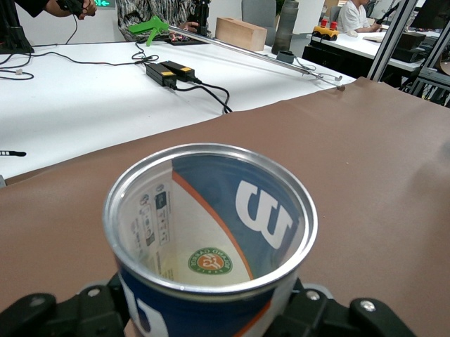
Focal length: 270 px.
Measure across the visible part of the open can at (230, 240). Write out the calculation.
Actual size: about 7.6 cm
Opposite edges: (107, 240), (315, 240)
Size in the image = 315 - 107 = 208 px
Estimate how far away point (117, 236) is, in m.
0.099
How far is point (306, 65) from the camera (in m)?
1.090
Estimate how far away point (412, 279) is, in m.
0.329
